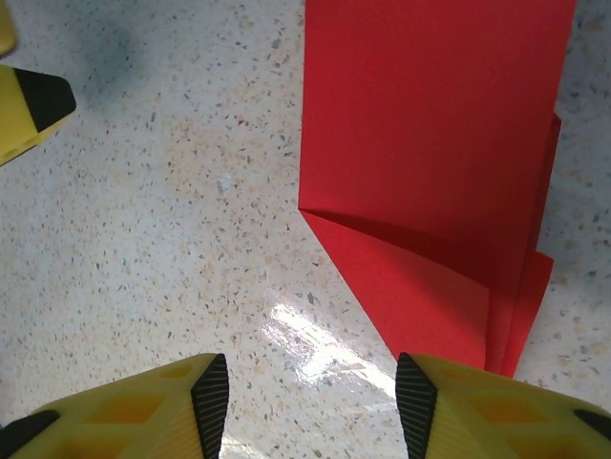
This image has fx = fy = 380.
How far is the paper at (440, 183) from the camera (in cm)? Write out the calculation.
Actual span ≈ 9.5 cm
Endpoints: (300, 178), (547, 187)
Apparent span = √((547 − 300)² + (187 − 178)²) = 247 px
Distance = focal length × actual span ÷ apparent span = 380 × 9.5 ÷ 247 = 14.6 cm
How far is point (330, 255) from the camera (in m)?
0.166
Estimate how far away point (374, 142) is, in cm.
14.7
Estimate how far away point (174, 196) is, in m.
0.208
